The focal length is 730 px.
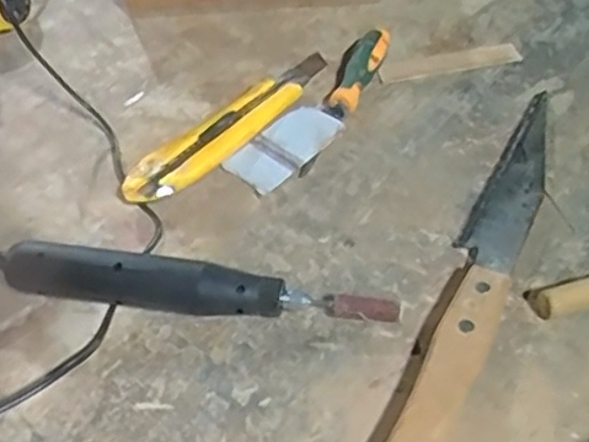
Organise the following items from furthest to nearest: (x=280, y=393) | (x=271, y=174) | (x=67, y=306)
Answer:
(x=271, y=174), (x=67, y=306), (x=280, y=393)

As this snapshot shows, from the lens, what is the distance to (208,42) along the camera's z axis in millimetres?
564

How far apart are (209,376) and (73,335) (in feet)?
0.255

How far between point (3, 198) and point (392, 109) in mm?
253

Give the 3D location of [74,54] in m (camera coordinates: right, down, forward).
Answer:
(-0.165, -0.125, 0.565)

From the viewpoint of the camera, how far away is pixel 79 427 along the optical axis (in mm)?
340

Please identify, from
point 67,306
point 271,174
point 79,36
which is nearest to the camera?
point 67,306

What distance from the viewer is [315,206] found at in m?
0.428

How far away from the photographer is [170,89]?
1.723ft

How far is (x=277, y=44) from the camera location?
0.558 metres

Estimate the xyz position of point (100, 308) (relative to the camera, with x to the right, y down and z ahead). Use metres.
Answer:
(-0.102, 0.046, 0.388)

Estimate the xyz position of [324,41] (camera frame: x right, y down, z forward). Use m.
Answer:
(0.023, -0.135, 0.555)

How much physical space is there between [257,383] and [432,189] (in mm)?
160

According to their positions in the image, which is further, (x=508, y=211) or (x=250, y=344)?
(x=508, y=211)

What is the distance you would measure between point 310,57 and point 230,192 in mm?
142

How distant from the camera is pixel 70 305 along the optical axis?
0.390 meters

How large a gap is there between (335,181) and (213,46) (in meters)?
0.178

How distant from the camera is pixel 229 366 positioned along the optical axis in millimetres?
357

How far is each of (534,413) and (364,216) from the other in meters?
0.147

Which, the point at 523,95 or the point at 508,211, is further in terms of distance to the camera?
the point at 523,95

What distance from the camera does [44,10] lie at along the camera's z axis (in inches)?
24.31

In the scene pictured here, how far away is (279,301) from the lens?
36.2 centimetres

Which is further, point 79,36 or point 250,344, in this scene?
point 79,36
